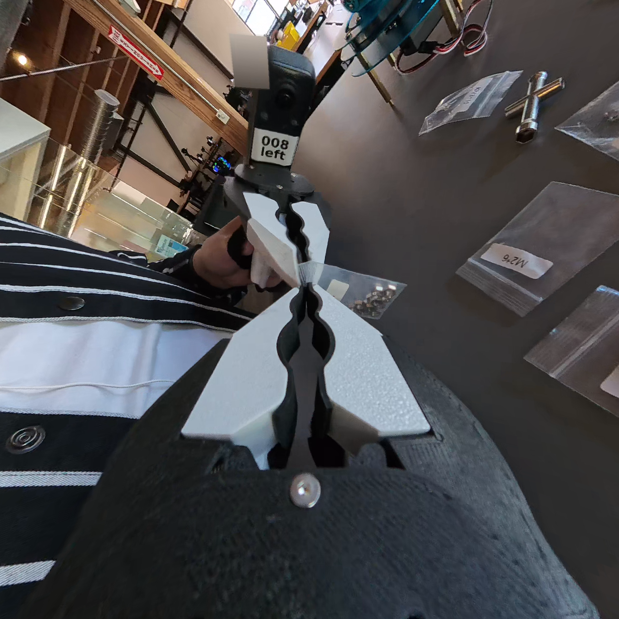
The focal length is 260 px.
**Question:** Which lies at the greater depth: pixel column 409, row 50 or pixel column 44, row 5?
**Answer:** pixel column 44, row 5

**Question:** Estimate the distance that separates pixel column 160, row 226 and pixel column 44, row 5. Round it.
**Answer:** roughly 323 centimeters

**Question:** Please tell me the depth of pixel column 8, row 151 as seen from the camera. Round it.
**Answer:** roughly 241 centimeters

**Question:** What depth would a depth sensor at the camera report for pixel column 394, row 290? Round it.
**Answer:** roughly 15 centimeters

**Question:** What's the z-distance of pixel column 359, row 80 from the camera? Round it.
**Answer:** roughly 39 centimeters

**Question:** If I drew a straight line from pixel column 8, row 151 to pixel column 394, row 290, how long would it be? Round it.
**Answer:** roughly 392 centimeters

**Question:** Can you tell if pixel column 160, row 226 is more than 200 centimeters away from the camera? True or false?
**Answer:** true

